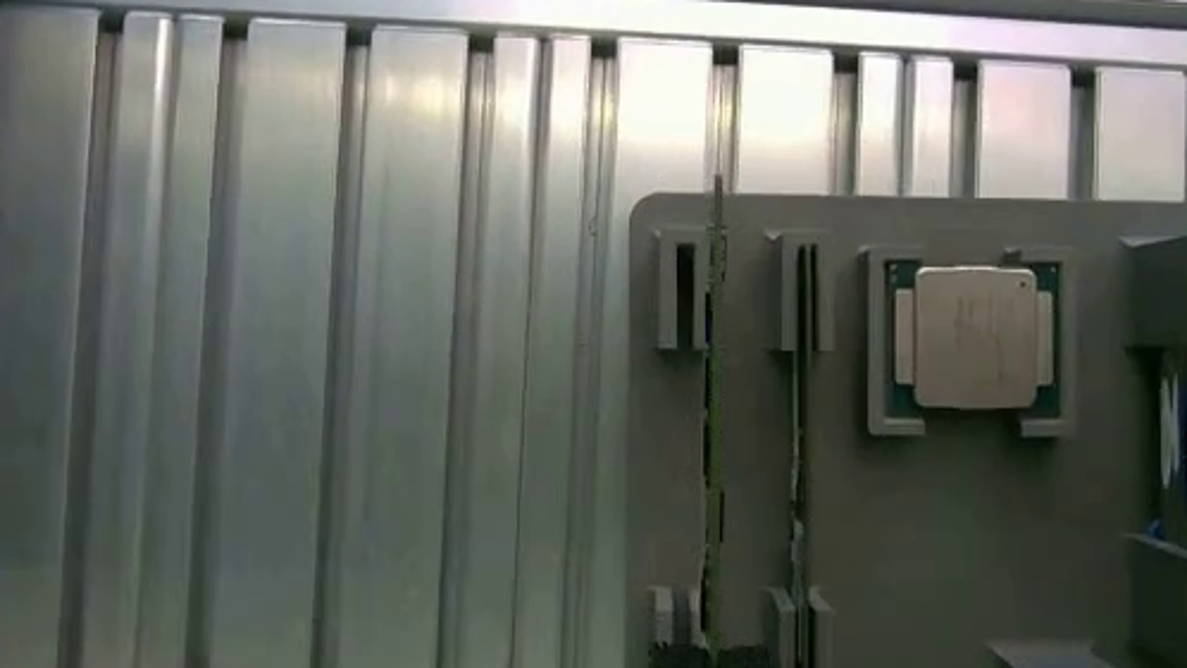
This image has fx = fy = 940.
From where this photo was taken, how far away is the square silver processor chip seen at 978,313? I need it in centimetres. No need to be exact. It's about 29 centimetres away.
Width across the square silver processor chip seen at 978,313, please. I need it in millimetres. Something like 38 millimetres.
